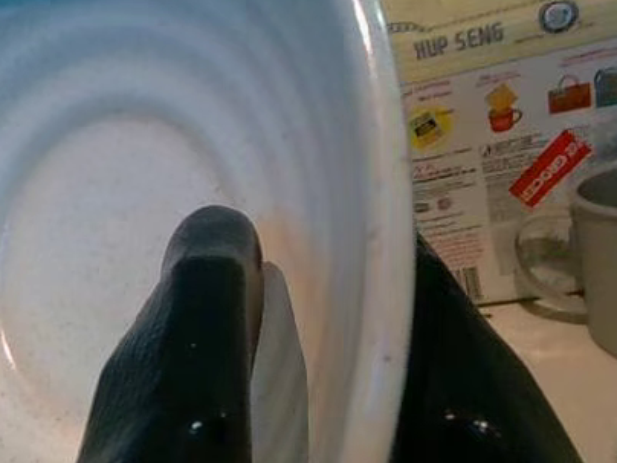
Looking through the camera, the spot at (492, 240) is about 372 mm away.
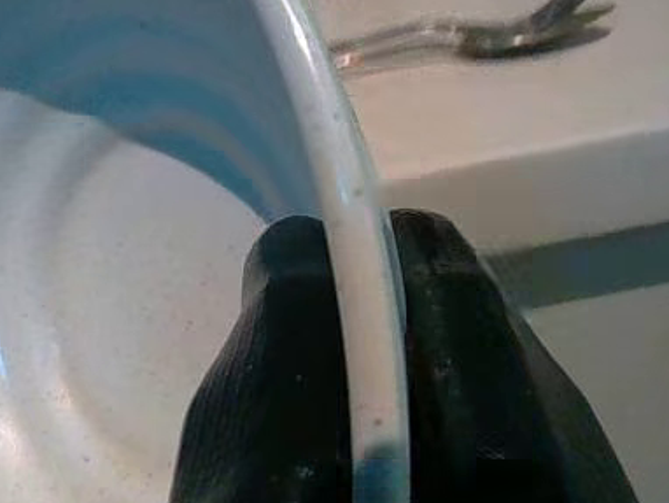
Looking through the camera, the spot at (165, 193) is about 133 mm away.
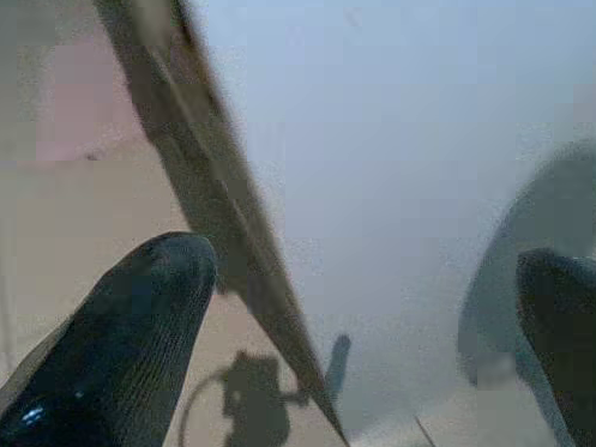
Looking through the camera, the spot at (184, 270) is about 89 mm away.
